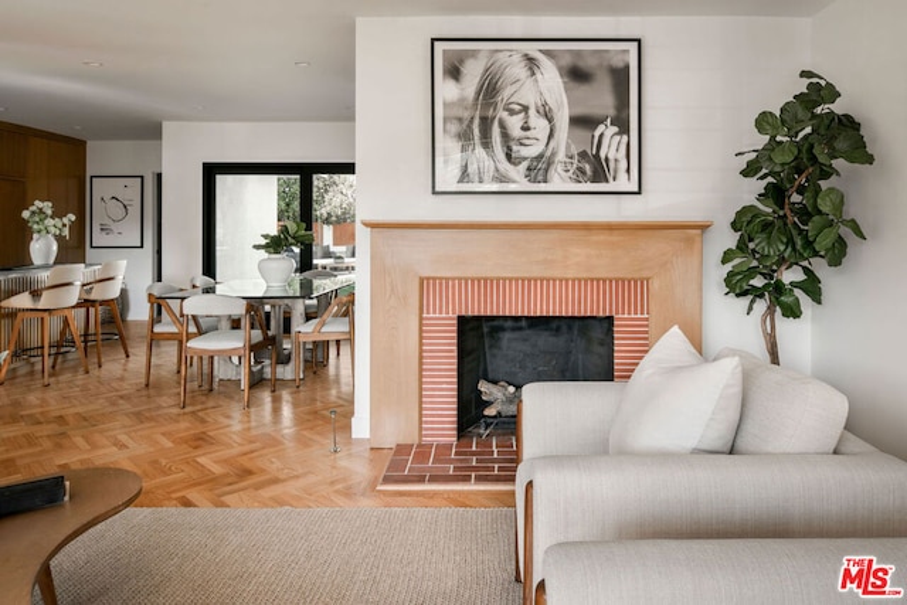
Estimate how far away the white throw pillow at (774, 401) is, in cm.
166.4
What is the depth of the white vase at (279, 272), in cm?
595.3
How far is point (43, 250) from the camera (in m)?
6.977
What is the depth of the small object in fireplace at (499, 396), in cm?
421.1
